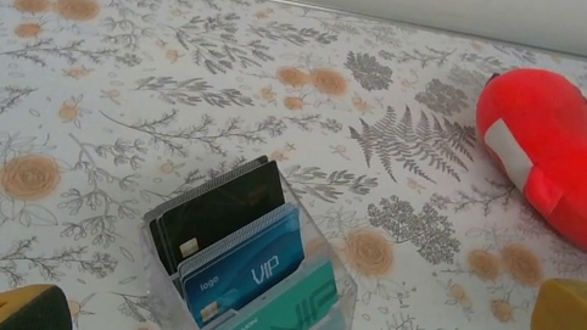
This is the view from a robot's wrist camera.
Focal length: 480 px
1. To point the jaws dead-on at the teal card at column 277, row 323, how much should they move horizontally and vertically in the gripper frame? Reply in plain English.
The in-plane displacement from the gripper axis to the teal card at column 277, row 323 amounts to 0.011 metres left and 0.157 metres down.
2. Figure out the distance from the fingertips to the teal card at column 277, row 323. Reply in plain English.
Distance from the claw tips to the teal card at column 277, row 323 is estimated at 0.210 metres.
